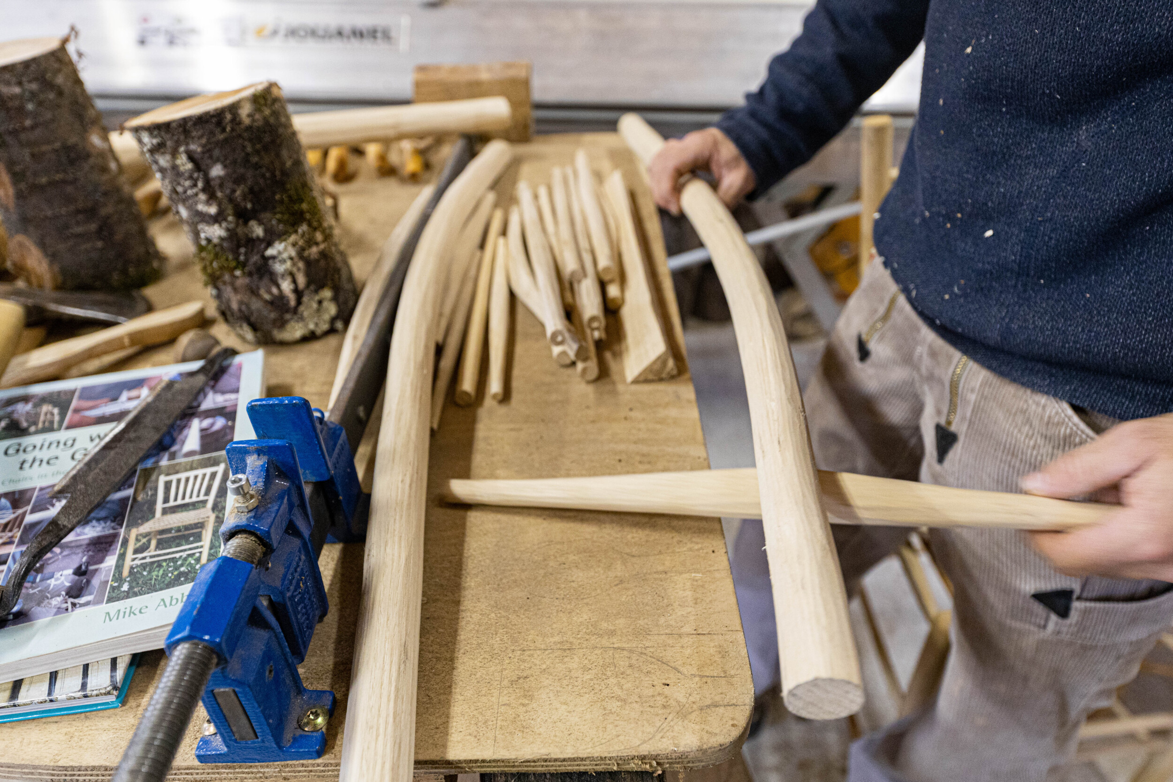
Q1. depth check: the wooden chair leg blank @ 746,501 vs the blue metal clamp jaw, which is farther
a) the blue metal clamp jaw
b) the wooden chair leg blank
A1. b)

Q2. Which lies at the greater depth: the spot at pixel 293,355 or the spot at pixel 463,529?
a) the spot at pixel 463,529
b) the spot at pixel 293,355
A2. b)

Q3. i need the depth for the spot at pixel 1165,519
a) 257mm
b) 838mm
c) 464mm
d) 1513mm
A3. c)

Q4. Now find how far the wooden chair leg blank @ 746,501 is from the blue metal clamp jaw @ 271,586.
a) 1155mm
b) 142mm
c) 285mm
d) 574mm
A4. c)

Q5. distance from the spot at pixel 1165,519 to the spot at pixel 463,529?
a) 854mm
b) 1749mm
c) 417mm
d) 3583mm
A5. c)

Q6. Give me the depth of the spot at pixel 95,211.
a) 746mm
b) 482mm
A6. a)

